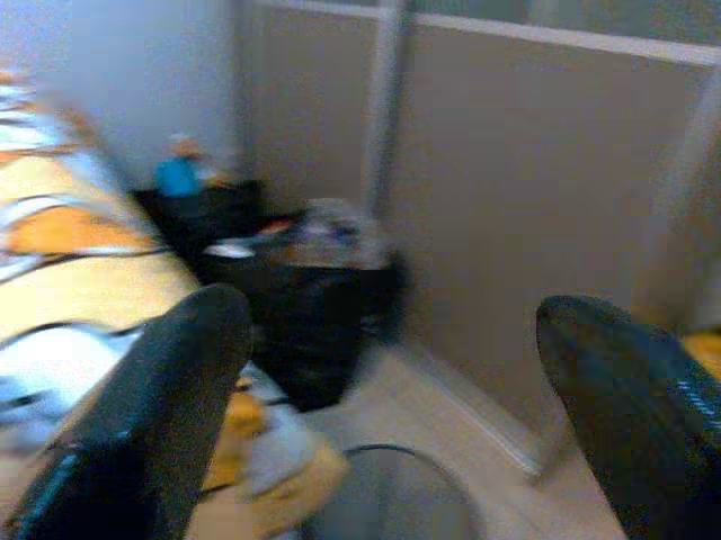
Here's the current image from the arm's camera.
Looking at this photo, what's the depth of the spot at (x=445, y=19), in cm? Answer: 89.0 cm
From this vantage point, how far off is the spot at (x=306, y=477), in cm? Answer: 48.8 cm
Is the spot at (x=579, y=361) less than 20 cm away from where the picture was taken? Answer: yes
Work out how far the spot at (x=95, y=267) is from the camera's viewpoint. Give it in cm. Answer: 40.1 cm
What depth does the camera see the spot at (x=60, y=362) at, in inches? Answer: 12.6 in
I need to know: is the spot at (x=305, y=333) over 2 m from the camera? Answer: no
